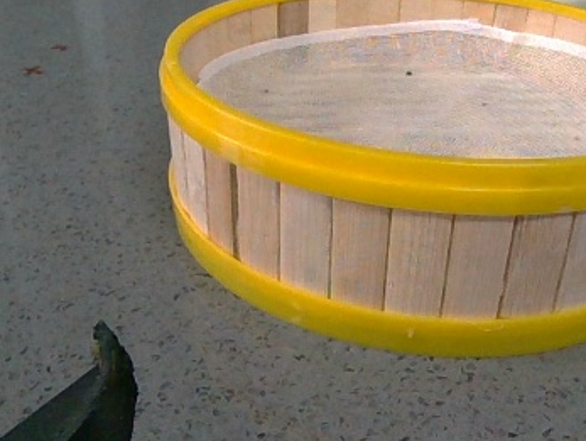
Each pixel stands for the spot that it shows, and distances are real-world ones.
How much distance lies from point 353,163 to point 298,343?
0.06 metres

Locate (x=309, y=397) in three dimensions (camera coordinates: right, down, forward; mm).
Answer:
(5, 52, 195)

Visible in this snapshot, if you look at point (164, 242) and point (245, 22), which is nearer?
point (164, 242)

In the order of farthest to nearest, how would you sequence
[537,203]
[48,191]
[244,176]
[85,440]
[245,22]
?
1. [245,22]
2. [48,191]
3. [244,176]
4. [537,203]
5. [85,440]

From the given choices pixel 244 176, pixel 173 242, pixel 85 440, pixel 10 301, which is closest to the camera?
pixel 85 440

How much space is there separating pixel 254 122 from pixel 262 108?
0.359 ft

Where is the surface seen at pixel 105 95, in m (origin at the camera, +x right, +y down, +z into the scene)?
(-0.106, -0.071, 0.396)

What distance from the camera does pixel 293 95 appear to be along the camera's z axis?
1.070 feet

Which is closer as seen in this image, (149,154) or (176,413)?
(176,413)

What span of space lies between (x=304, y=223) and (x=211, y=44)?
136 millimetres

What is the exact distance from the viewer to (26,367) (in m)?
0.21

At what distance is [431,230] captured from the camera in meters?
0.19

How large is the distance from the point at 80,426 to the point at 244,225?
13.7cm

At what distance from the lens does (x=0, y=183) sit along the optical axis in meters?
0.31

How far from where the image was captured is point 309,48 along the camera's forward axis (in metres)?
0.35

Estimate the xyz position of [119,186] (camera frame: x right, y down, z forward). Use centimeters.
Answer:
(-7.6, -1.5, 30.3)

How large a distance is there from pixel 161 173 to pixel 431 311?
0.527ft

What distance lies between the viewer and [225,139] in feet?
0.68

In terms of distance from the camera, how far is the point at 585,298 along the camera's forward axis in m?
0.20

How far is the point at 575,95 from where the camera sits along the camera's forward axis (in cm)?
32.3

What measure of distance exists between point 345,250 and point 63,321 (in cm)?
9.6

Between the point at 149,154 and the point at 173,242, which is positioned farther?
the point at 149,154

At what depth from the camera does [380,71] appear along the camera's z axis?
0.35 meters
